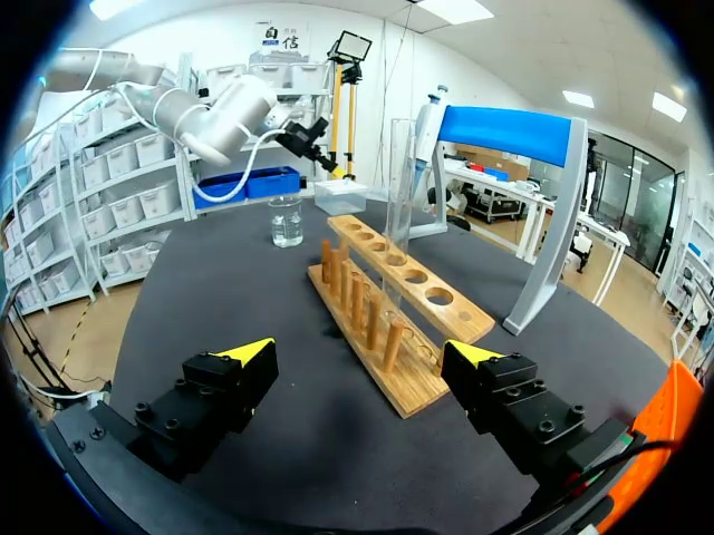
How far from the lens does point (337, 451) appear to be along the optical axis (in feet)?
0.434

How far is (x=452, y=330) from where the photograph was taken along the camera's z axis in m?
0.139

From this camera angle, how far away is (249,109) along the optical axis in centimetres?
29.9

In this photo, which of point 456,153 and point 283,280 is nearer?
point 283,280

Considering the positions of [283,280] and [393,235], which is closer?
[393,235]

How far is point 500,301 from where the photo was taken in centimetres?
29.4

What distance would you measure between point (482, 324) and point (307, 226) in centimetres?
43.7

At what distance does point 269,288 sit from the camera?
312 mm

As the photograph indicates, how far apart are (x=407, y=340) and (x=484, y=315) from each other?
0.094 meters

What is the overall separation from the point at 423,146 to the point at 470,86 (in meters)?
3.795

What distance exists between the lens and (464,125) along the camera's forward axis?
29.4 cm

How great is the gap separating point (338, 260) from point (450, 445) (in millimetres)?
217

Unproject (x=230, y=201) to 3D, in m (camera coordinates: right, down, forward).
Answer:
(-0.968, -0.434, 1.507)

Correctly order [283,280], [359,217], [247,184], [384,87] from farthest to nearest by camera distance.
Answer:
[384,87] > [247,184] > [359,217] > [283,280]

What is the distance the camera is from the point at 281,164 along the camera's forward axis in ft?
6.891

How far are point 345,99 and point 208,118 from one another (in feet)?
7.443

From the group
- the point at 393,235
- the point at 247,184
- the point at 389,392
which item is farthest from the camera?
the point at 247,184

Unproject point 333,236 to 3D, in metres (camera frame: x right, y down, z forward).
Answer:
(-0.058, -0.047, 0.469)

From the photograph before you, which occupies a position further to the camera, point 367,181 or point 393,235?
point 367,181

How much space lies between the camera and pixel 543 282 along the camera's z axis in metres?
0.209

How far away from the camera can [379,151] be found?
252.8 centimetres

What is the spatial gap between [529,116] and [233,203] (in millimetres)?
1782

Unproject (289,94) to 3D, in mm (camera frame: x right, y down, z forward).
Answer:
(-536, -1232, 1371)
